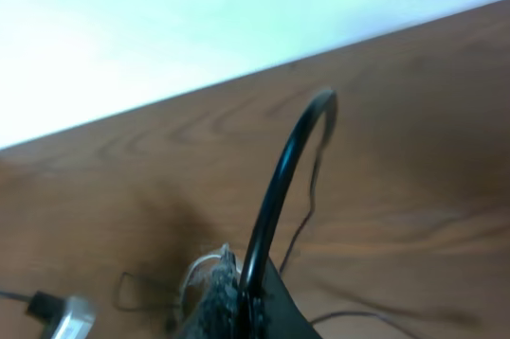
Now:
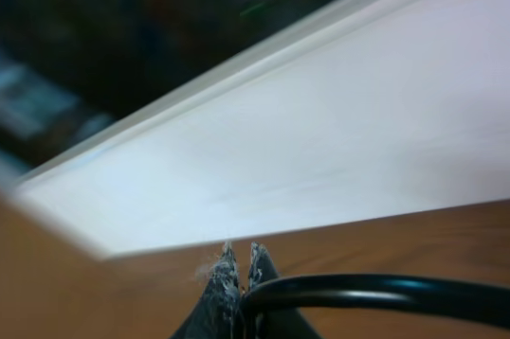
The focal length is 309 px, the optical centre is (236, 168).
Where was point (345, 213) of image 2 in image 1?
[238, 57]
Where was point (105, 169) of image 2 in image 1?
out of view
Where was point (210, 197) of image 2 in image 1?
[88, 50]
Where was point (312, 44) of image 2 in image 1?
out of view
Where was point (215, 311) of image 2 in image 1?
on the gripper
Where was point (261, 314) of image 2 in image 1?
on the gripper
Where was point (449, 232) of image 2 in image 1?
[332, 63]
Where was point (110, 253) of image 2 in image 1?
out of view
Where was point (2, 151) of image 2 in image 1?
out of view
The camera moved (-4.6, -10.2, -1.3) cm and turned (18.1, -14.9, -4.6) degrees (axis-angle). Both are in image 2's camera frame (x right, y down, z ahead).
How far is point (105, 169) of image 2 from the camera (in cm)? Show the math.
Same point in image 1: out of view, so can't triangulate
Depth ≈ 70.7 cm
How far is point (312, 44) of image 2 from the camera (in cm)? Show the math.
Same point in image 1: out of view, so can't triangulate
Depth ≈ 40.3 cm
